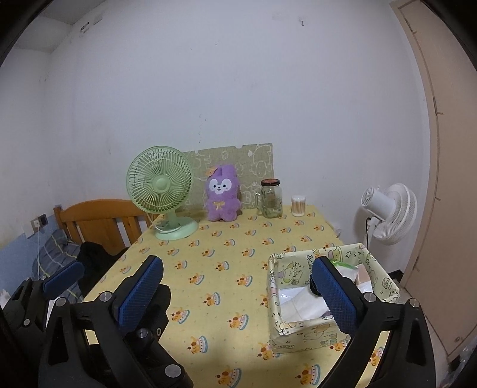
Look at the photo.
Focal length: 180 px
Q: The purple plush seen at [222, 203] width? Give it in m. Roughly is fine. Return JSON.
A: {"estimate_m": 0.13}
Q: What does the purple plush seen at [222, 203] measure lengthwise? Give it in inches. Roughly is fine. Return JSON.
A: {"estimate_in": 9}
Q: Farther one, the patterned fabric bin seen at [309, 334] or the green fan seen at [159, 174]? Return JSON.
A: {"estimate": "green fan"}
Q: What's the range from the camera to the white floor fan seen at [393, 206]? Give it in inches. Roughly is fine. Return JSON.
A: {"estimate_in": 23}
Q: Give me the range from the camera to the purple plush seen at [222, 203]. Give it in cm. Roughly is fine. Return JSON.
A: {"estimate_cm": 71}
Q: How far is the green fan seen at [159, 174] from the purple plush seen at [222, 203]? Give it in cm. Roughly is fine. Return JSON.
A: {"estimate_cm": 28}
